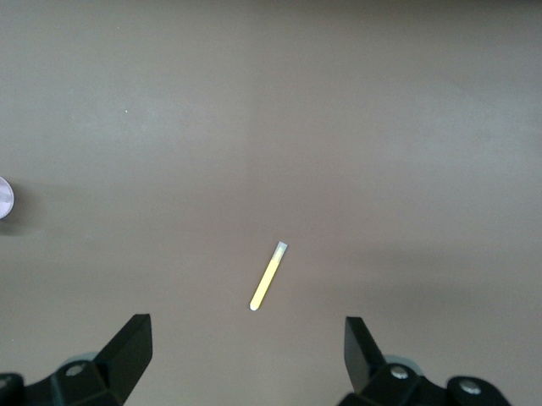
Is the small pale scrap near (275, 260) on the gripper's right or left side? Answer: right
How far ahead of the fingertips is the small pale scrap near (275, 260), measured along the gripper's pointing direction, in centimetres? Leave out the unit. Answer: 41
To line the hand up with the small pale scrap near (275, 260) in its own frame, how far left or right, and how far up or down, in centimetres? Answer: right: 2; down: 9
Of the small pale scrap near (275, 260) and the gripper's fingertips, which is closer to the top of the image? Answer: the small pale scrap near (275, 260)
